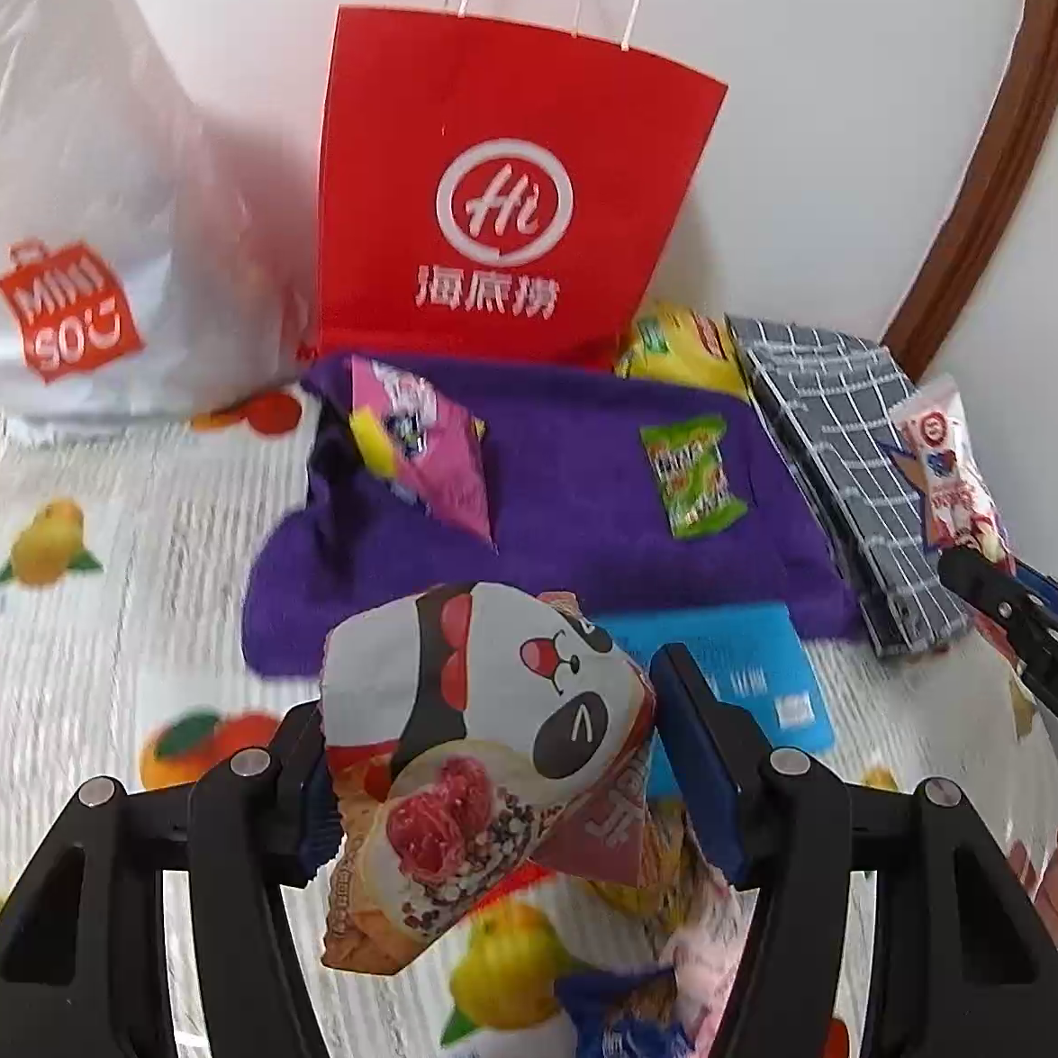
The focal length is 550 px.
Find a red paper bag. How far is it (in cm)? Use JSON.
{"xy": [501, 203], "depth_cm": 30.1}
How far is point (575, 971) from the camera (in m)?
0.18
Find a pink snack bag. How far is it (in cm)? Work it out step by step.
Position in the image: (428, 465)
Edges: (396, 486), (456, 402)
Size in the image = sqrt((456 - 396)^2 + (486 - 402)^2) = 103 px
True size ≈ 5.6 cm
Distance = focal length * true size / size in the image = 550 * 5.6 / 103 = 29.9 cm
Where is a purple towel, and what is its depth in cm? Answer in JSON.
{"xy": [583, 519], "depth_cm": 35.6}
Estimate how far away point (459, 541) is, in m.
0.32
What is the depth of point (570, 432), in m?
0.40
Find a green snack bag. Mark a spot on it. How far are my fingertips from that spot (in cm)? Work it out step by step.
Where the fingertips would meet: pixel (516, 656), depth ≈ 13.1 cm
Green snack bag: pixel (693, 472), depth ≈ 35.3 cm
Forward = object depth - fingertip depth = 35.3 - 13.1 = 22.2 cm
Right of the fingertips ≈ 11.7 cm
Down from the fingertips ≈ -6.2 cm
Straight-line distance = sqrt(forward^2 + right^2 + down^2) = sqrt(22.2^2 + 11.7^2 + (-6.2)^2) = 25.8 cm
